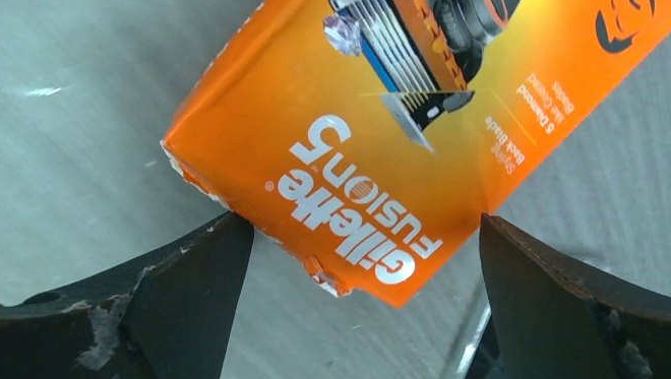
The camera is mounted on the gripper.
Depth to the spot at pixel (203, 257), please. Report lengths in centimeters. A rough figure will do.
11
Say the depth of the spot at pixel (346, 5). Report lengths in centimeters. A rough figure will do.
11
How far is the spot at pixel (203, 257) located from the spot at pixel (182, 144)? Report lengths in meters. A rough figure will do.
0.03
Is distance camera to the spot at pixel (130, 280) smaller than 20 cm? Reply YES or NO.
YES.
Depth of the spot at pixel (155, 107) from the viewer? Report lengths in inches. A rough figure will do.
5
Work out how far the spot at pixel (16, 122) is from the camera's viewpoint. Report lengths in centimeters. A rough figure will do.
13
